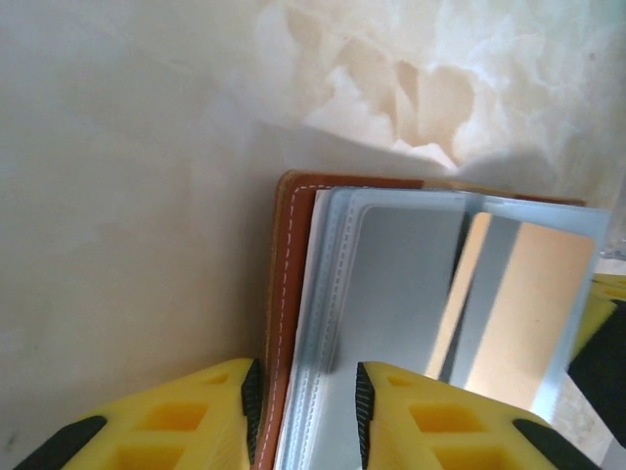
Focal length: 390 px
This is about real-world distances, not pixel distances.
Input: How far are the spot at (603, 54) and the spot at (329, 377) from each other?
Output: 19.0 cm
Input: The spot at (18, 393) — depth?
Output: 7.2 cm
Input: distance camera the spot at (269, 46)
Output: 8.2 cm
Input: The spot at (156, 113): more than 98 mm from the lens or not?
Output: No
